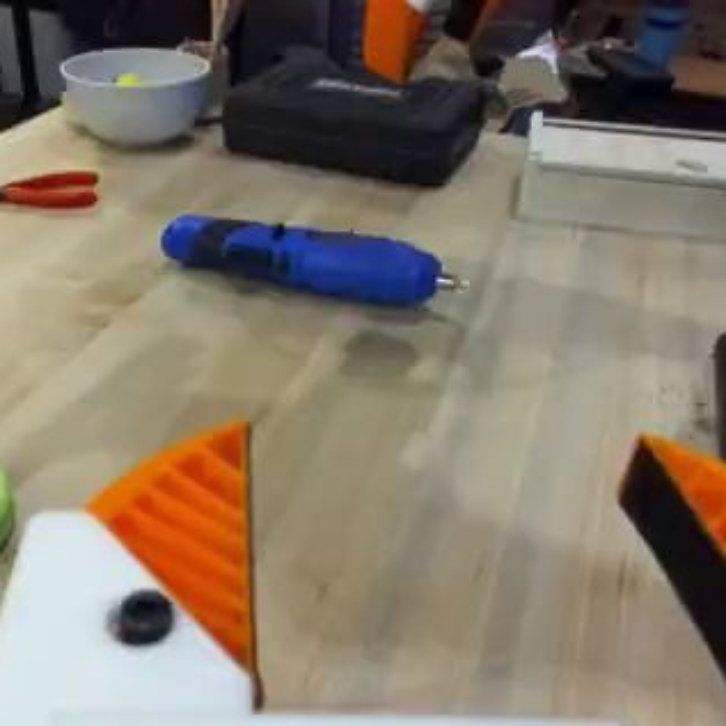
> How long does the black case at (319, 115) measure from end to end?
0.252 metres
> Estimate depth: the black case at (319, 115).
0.787 metres
